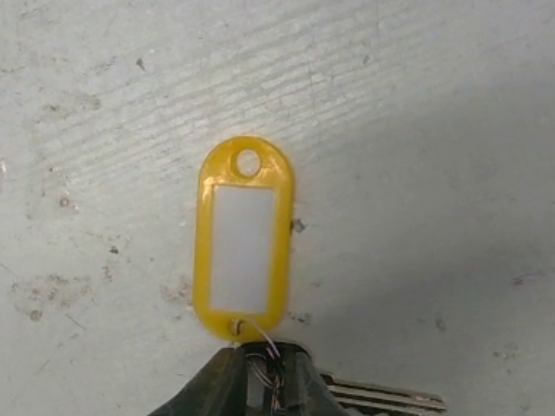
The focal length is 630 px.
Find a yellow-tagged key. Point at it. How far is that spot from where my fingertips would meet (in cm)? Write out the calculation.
Where the fingertips would meet: at (264, 362), depth ~ 14.9 cm
Yellow-tagged key: at (245, 192), depth ~ 14.8 cm
Ahead = object depth - fingertip depth = 14.8 - 14.9 = -0.1 cm
Right of the fingertips ~ -0.4 cm
Down from the fingertips ~ -4.0 cm
Straight-line distance = sqrt(ahead**2 + right**2 + down**2) = sqrt((-0.1)**2 + (-0.4)**2 + (-4.0)**2) = 4.0 cm
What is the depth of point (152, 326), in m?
0.158
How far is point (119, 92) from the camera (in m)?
0.146
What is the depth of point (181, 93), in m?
0.145
